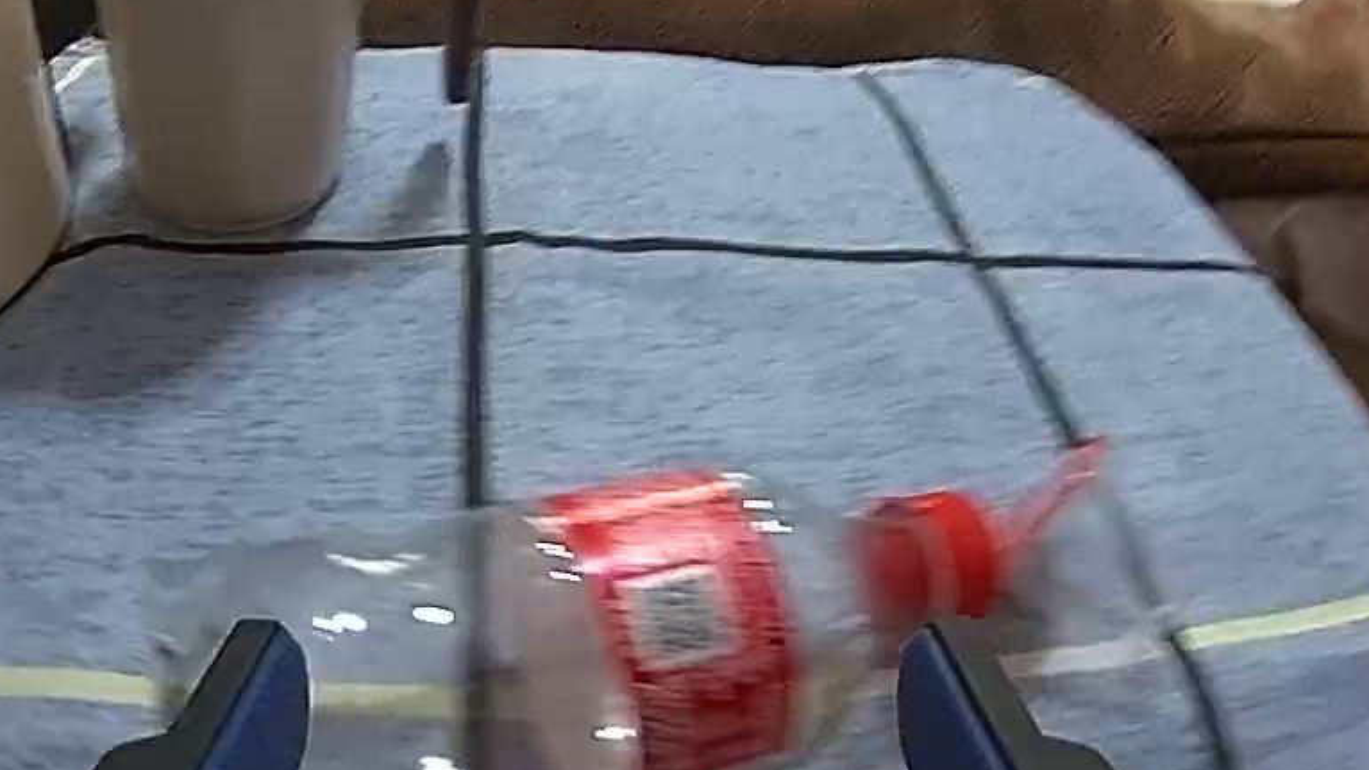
Q1. Estimate the actual length of the red label. (Unit: centimetres) Format: JSON
A1. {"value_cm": 5.1}

Q2. which one is more distant the red cap or the red label
Format: JSON
A2. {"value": "red cap"}

Q3. How far is the red label located at (678, 569) from the red cap located at (935, 552), in centimetres? Format: JSON
A3. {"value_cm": 6.4}

